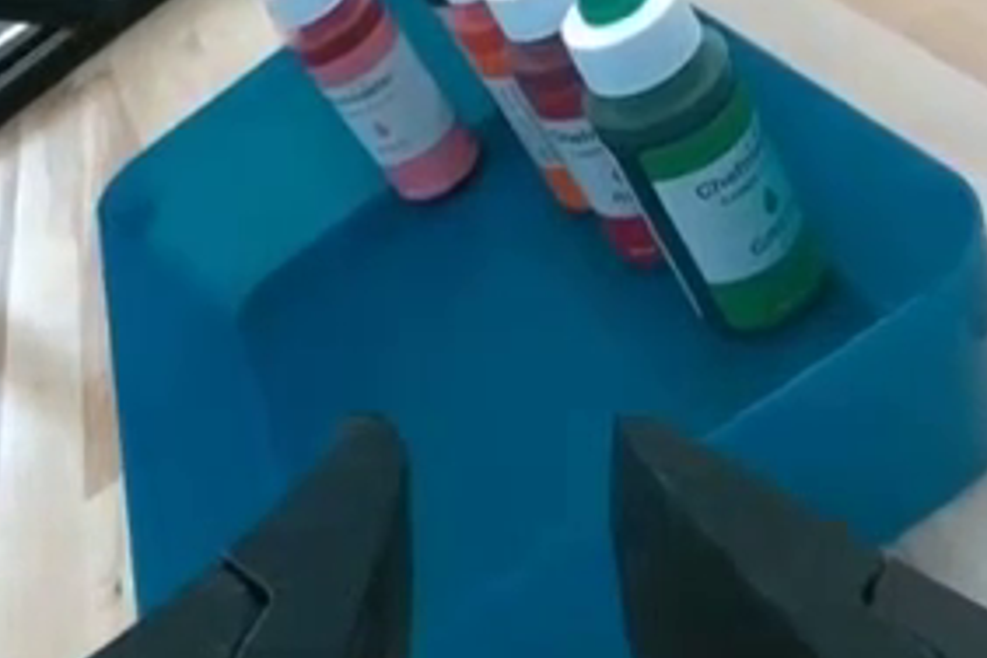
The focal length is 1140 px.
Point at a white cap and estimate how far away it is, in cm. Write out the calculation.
Pixel: (628, 57)
Edges: (579, 68), (688, 3)
Apparent span = √((688 − 579)² + (68 − 3)²) = 127 px
True span ≈ 2.6 cm
Distance from the camera = focal length × true span ÷ apparent span = 1140 × 2.6 ÷ 127 = 23.3 cm
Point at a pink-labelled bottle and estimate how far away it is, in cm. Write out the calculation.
Pixel: (355, 50)
Edges: (309, 73), (386, 19)
Apparent span = √((386 − 309)² + (73 − 19)²) = 94 px
True span ≈ 3.1 cm
Distance from the camera = focal length × true span ÷ apparent span = 1140 × 3.1 ÷ 94 = 37.6 cm
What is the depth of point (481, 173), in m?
0.410
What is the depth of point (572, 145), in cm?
30.2
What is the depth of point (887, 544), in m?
0.239
